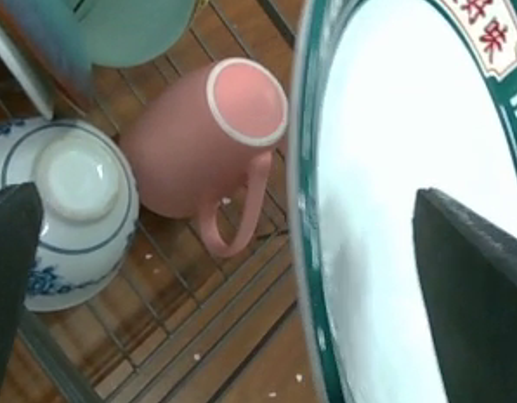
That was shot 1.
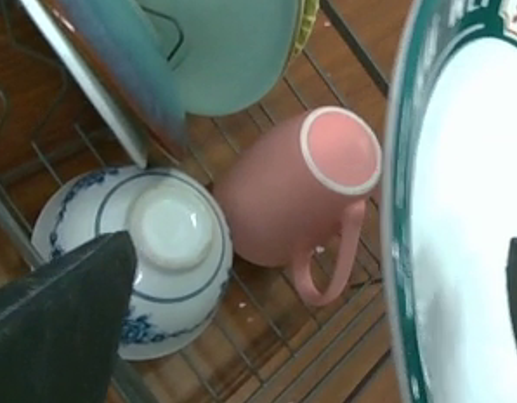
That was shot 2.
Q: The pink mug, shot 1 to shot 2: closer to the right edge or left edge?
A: right edge
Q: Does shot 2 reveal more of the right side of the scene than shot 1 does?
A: no
